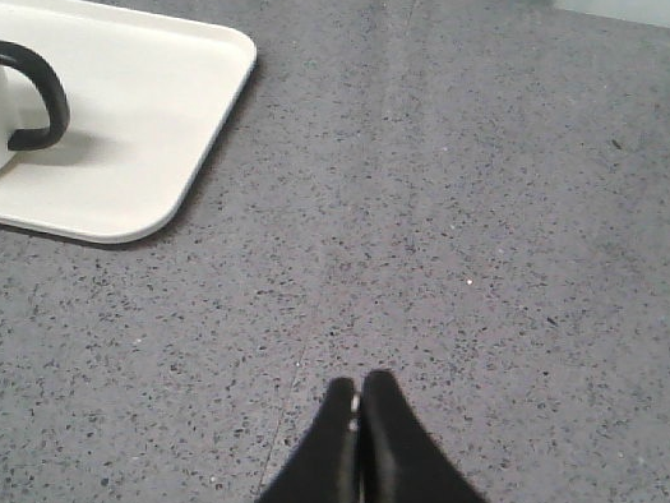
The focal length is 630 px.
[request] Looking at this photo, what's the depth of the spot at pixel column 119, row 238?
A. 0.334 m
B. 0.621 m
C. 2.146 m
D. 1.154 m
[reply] A. 0.334 m
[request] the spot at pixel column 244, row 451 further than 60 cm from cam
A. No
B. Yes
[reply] A. No
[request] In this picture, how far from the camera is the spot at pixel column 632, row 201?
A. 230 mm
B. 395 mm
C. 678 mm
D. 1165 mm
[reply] B. 395 mm
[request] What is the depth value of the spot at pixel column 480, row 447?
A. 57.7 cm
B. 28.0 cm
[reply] B. 28.0 cm
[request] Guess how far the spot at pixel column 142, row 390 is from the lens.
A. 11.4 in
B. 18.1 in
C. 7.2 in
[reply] A. 11.4 in
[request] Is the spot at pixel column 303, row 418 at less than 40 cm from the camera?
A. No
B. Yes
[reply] B. Yes
